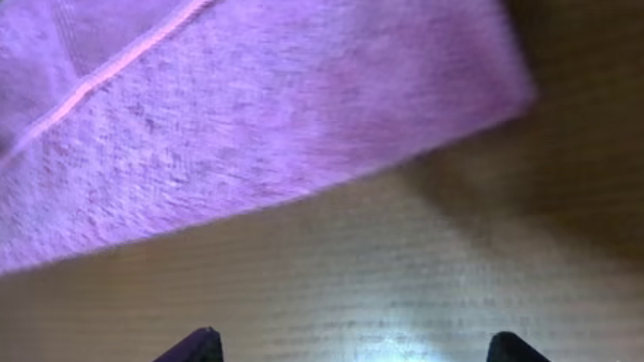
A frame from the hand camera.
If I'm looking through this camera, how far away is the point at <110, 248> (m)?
Estimated at 0.211 m.
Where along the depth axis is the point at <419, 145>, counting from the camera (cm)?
The point at <419, 145> sits about 14.6 cm away.
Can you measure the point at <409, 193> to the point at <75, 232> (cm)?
My estimate is 15.5 cm.
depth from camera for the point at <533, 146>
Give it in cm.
It's 13.1 cm away.
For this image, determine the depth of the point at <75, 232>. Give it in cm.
The depth is 21.7 cm.
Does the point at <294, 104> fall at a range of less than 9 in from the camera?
yep
